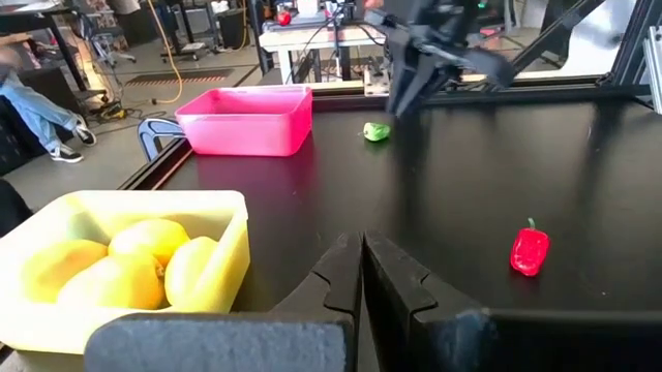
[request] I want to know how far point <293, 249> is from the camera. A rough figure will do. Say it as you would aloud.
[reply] thirty-two centimetres
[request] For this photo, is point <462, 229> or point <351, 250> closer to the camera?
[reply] point <351, 250>
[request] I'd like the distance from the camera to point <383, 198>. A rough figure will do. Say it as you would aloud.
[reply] thirty-eight centimetres
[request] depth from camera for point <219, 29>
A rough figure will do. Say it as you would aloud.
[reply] four hundred eighty-three centimetres
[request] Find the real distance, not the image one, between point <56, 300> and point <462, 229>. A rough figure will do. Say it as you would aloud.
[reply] thirty-four centimetres
